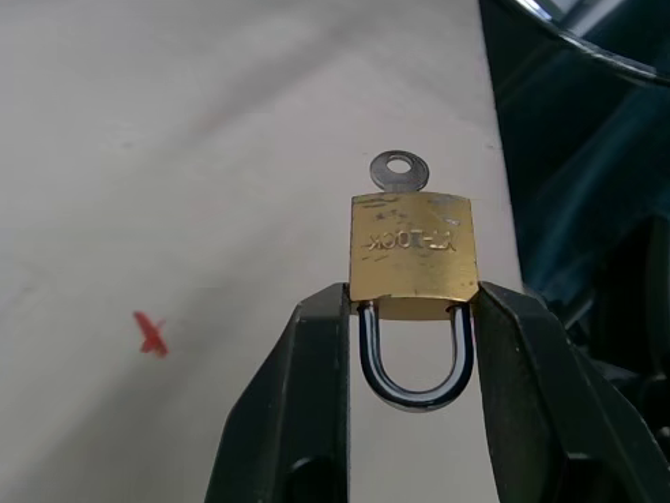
The z-distance from the camera to the surface at (402, 85) is 11.7 inches.
The z-distance from the camera to the brass padlock at (413, 246) is 3.7 inches.
The z-distance from the camera to the surface at (176, 291) is 6.8 inches.
